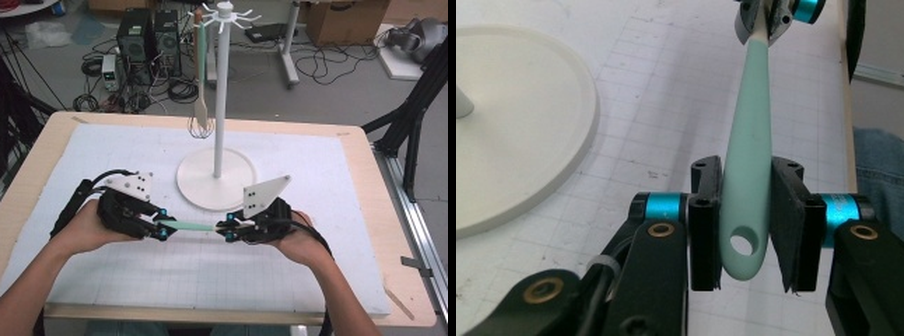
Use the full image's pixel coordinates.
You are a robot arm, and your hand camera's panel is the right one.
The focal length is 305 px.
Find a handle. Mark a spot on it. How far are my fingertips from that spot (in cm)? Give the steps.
Where the fingertips would meet: pixel (741, 187), depth ≈ 11.4 cm
Handle: pixel (746, 139), depth ≈ 10.7 cm
Forward = object depth - fingertip depth = 10.7 - 11.4 = -0.7 cm
Right of the fingertips ≈ 0.1 cm
Down from the fingertips ≈ -1.7 cm
Total distance = sqrt(forward^2 + right^2 + down^2) = sqrt((-0.7)^2 + 0.1^2 + (-1.7)^2) = 1.8 cm
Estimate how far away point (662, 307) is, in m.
0.050
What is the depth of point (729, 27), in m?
0.345
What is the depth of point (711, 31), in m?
0.338
